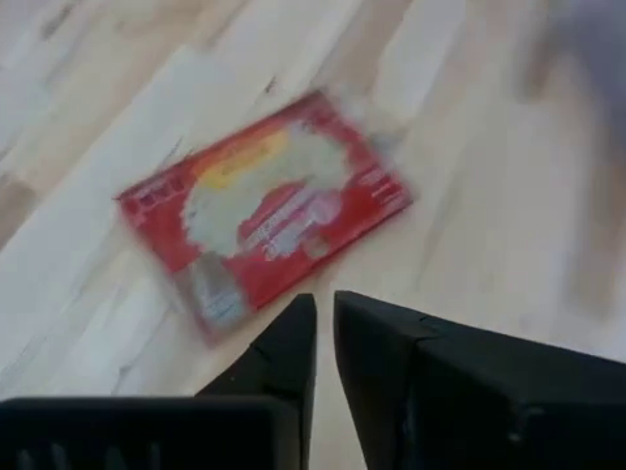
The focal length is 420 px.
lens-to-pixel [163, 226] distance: 26 centimeters.
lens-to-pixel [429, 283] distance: 29 centimeters.
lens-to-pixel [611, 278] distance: 32 centimeters.
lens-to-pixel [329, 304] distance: 27 centimeters.
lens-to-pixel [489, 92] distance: 37 centimeters.
